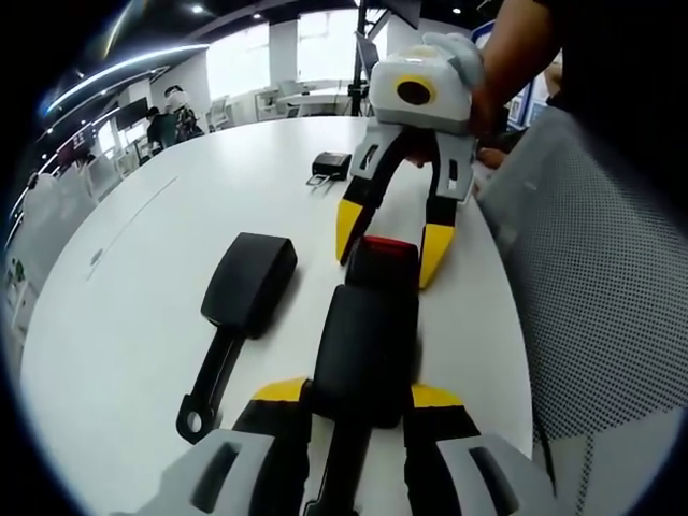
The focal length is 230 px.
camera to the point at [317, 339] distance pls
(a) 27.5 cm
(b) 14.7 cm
b
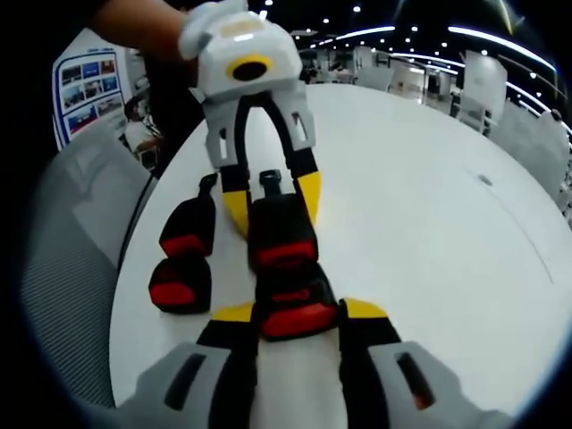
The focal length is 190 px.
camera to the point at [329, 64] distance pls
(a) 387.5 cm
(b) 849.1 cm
a
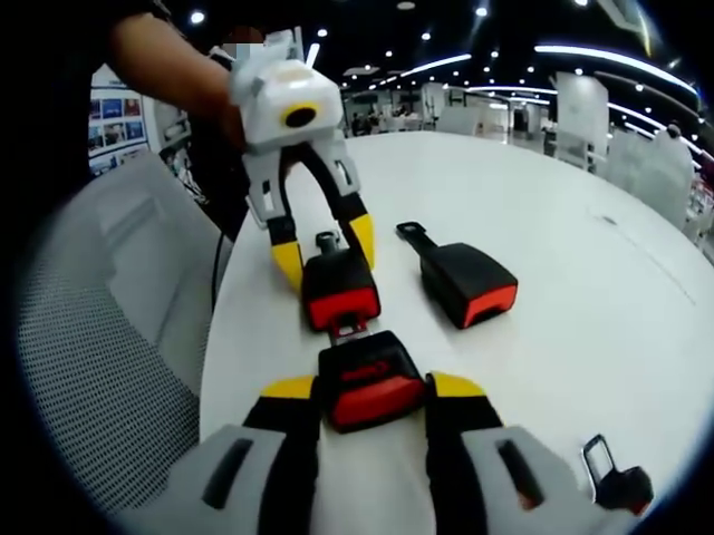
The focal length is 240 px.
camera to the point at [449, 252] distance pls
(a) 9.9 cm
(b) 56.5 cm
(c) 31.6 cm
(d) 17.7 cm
d
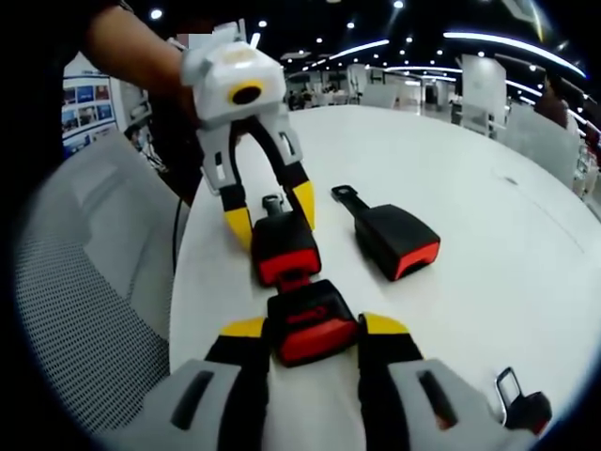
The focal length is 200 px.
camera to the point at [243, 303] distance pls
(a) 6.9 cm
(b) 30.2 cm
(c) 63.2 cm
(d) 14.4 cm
d
